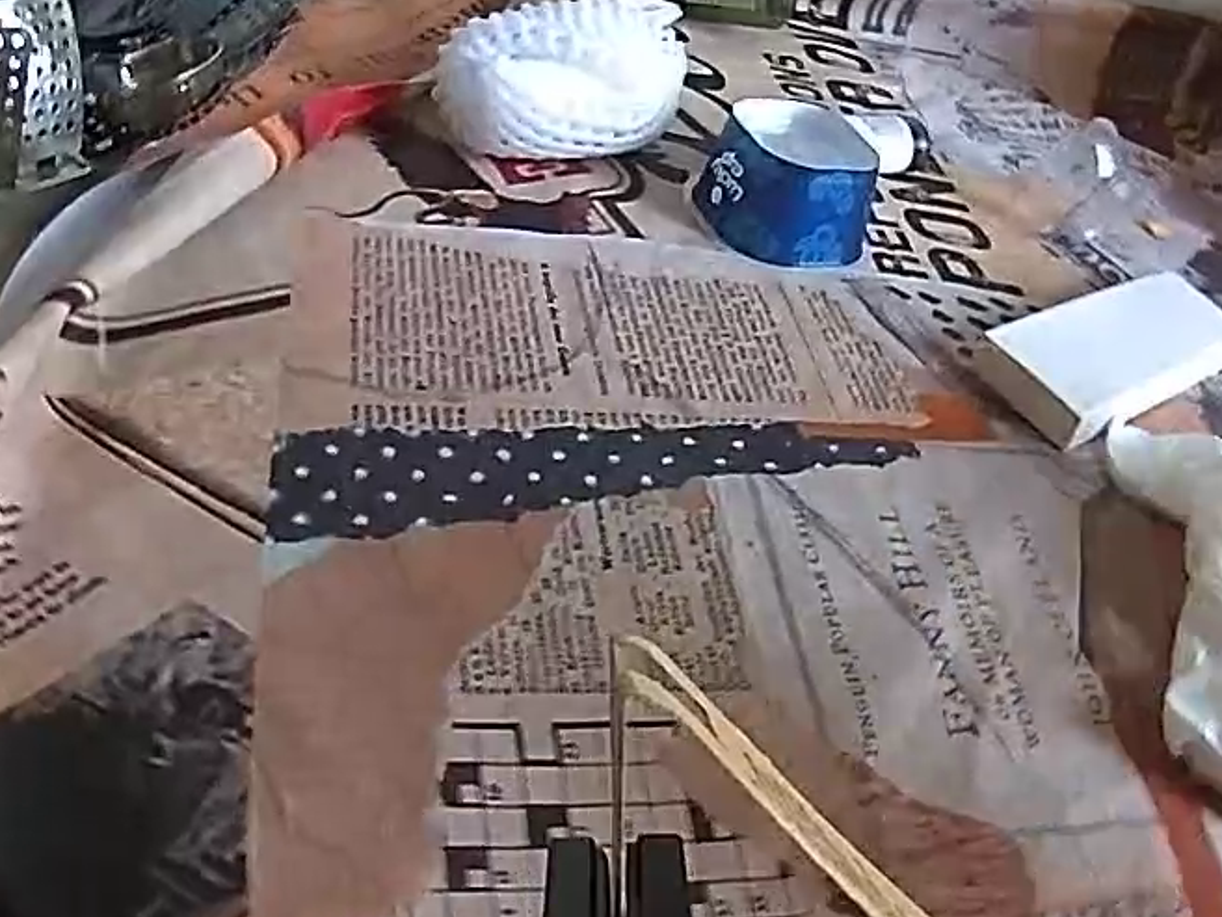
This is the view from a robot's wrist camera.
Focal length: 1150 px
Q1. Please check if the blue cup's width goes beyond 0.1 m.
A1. no

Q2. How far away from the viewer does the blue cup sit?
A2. Maybe 0.387 m.

